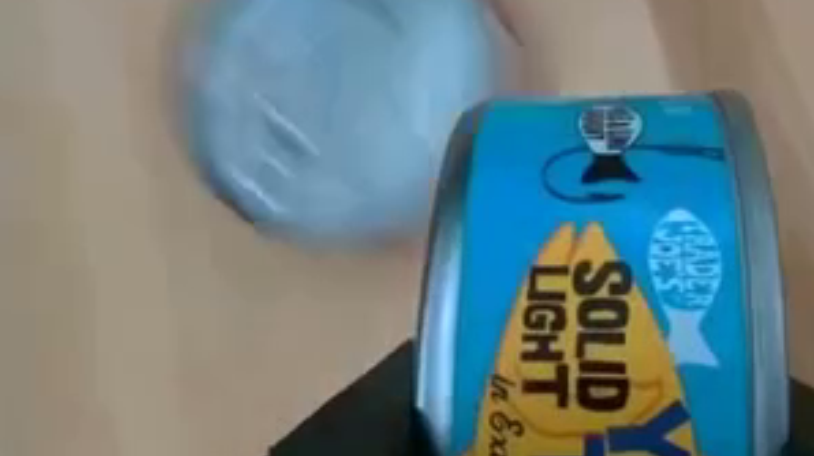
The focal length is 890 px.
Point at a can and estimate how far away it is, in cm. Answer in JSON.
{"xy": [602, 359], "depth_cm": 8.1}
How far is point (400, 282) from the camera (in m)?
0.238
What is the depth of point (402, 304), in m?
0.238
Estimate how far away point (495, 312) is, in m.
0.084
